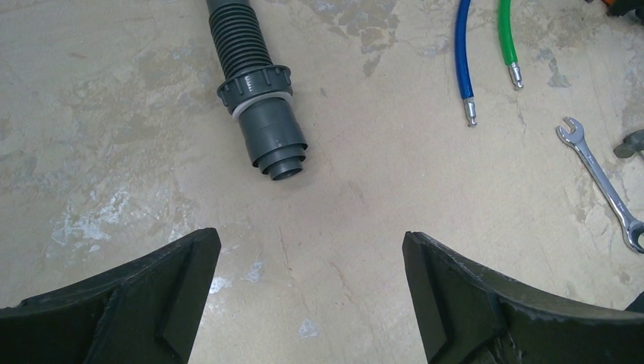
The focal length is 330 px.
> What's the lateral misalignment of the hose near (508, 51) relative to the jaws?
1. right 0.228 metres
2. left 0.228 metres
1.
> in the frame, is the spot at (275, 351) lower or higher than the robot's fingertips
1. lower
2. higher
1.
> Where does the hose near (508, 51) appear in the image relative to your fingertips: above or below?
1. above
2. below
1.
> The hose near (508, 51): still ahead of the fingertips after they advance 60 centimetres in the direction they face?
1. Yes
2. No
2.
